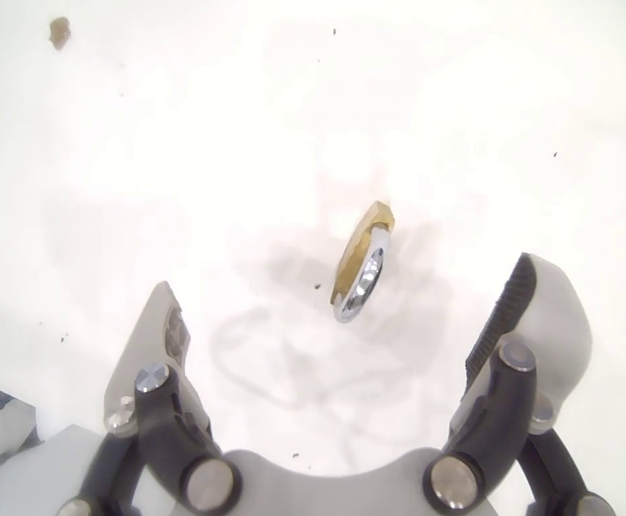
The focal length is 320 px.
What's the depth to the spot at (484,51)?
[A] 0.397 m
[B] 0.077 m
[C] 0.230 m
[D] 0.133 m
[D]
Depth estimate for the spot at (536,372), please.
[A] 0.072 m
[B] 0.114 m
[A]
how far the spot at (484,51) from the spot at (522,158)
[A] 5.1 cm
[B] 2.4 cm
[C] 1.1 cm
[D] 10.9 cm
[A]
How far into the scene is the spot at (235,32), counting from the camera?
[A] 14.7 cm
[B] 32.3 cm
[A]
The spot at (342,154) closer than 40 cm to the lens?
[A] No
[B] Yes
[B]
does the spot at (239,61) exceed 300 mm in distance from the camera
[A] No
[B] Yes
[A]
